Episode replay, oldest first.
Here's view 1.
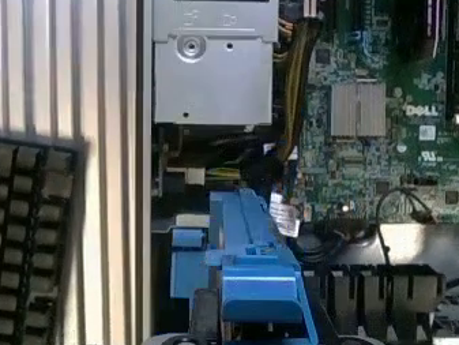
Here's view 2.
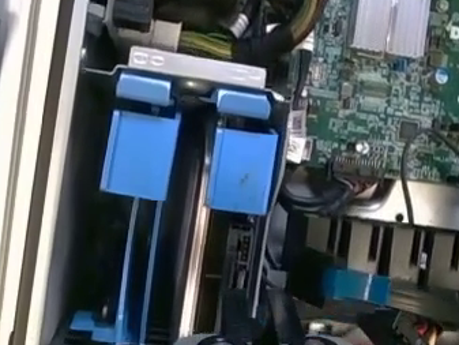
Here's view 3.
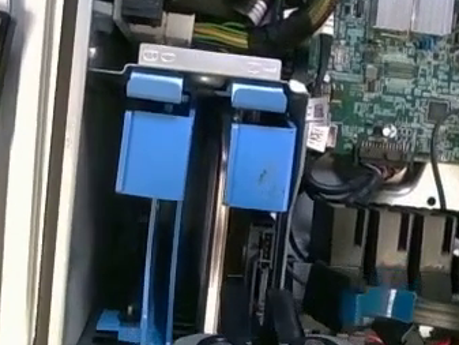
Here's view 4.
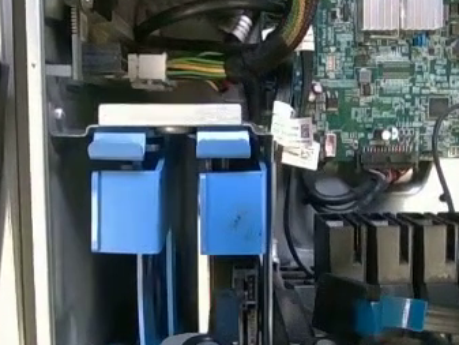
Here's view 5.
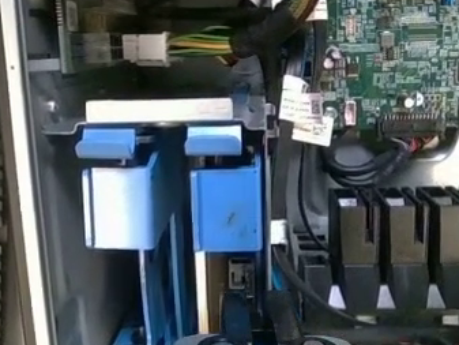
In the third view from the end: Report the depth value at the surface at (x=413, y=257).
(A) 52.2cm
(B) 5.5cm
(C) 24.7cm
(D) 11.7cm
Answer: (C)
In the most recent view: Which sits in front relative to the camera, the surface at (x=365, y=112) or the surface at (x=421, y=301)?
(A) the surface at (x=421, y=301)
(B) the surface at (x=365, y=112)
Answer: (A)
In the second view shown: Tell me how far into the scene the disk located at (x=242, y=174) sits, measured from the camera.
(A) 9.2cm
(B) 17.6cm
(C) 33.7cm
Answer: (B)
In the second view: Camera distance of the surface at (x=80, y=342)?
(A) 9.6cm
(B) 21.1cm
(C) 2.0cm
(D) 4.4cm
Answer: (B)
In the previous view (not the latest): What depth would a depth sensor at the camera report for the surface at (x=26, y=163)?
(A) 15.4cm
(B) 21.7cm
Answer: (A)
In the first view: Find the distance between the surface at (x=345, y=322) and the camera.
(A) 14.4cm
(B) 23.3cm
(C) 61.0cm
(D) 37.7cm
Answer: (D)
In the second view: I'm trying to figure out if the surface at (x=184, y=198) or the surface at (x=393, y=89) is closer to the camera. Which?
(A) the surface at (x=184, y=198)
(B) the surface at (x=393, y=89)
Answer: (A)
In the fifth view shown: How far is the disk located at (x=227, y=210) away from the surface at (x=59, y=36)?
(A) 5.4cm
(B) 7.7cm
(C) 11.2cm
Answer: (B)
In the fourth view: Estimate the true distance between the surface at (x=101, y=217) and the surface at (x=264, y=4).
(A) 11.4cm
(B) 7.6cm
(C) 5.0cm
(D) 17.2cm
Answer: (A)
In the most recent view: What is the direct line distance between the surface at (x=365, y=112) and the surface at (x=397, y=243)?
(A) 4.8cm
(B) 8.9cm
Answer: (B)
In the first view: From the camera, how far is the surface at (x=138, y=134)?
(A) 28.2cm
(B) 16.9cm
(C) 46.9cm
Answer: (A)
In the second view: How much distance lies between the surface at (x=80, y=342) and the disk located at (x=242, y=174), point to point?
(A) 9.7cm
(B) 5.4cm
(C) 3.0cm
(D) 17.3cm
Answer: (A)
